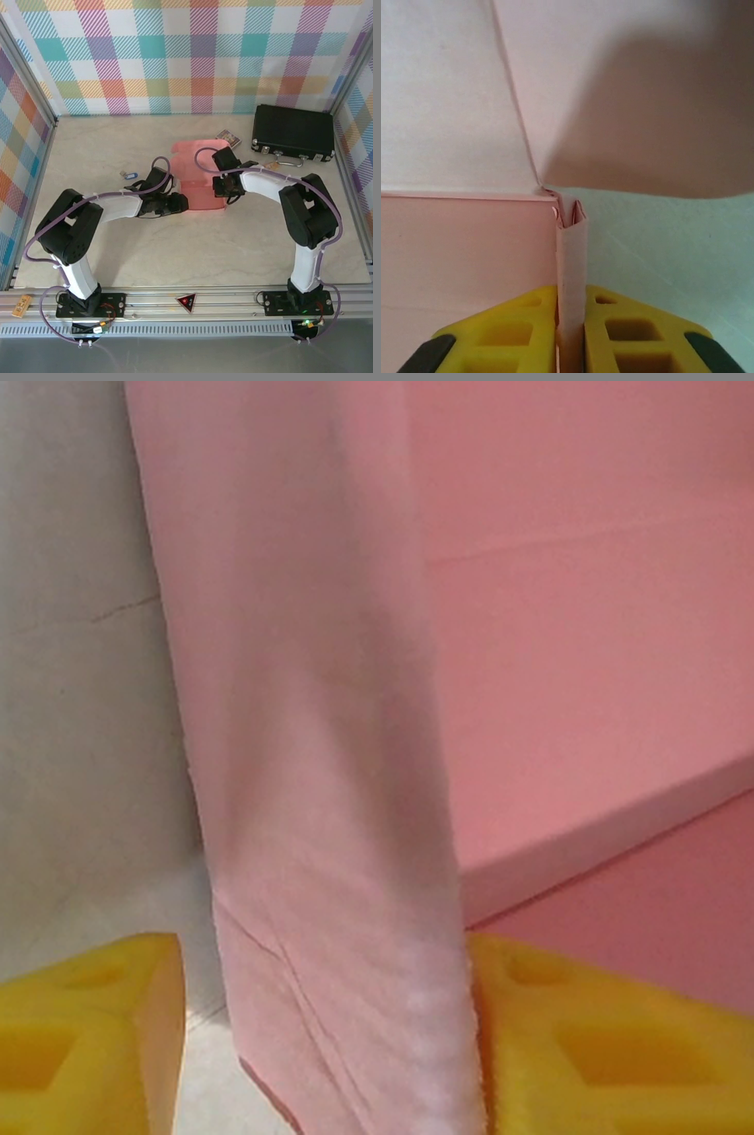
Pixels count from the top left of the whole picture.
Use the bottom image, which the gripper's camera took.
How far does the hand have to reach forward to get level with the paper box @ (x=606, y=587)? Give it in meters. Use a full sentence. For the fingertips to be even with the paper box @ (x=606, y=587), the arm must advance 0.057 m.
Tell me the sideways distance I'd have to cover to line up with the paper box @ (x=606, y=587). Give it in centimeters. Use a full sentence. The arm's lateral step to align the jaws with the paper box @ (x=606, y=587) is 4.9 cm right.
